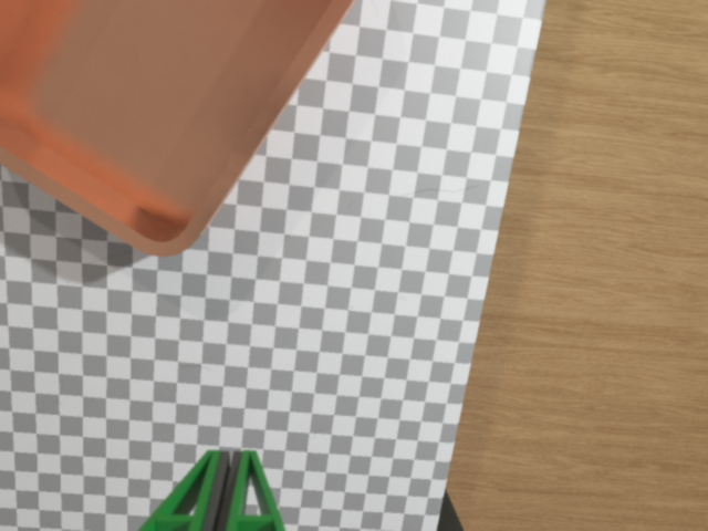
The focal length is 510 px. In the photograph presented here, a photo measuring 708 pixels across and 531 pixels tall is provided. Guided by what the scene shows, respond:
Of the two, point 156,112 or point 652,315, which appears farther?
point 652,315

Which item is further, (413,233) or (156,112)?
(413,233)

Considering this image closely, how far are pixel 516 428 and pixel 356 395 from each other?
891mm

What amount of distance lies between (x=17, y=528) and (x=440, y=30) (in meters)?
0.332

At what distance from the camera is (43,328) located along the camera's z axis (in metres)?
0.234

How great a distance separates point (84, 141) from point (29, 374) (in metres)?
0.121

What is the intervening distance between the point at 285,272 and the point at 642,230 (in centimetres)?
92.0

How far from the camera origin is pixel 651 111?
3.007ft

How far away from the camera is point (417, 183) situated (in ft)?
0.787

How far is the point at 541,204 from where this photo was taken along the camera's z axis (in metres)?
0.935

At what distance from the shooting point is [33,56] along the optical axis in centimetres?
20.1

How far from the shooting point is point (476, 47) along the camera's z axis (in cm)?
22.8

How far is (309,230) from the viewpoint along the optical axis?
23.9 centimetres

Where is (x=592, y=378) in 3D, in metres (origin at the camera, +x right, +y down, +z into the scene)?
(0.467, 0.224, 1.043)

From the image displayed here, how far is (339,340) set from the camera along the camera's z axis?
0.256 m

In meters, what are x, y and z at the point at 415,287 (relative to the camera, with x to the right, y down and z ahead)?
(0.030, 0.011, 0.253)
